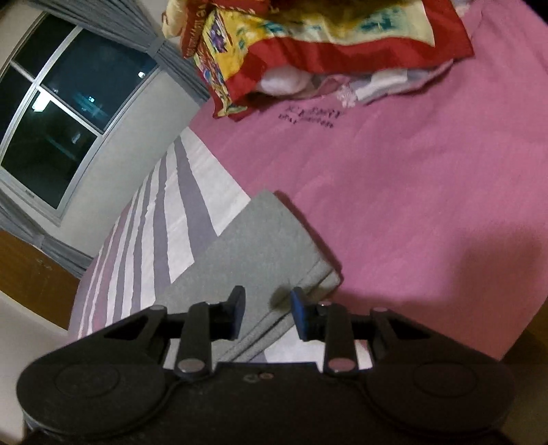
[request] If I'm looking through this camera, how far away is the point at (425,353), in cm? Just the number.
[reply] 5.5
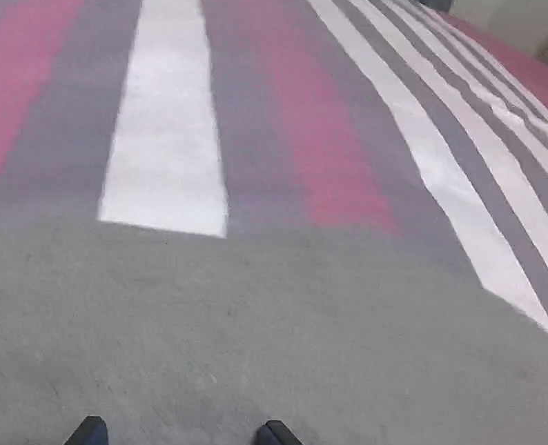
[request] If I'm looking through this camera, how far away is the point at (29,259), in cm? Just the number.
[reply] 15.9
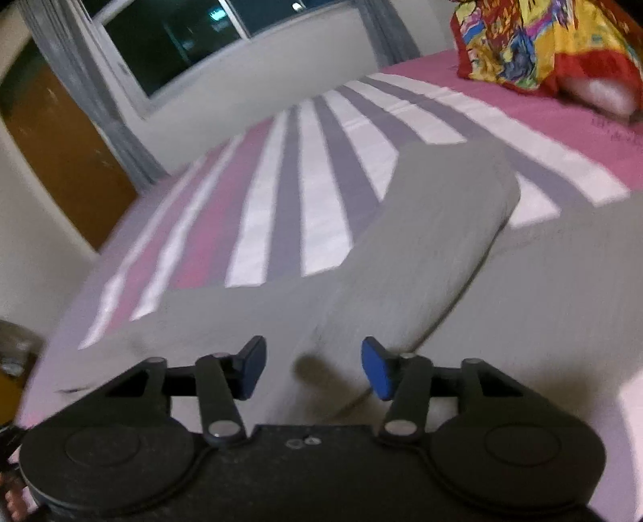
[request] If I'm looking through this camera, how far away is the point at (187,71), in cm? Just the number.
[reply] 142.8
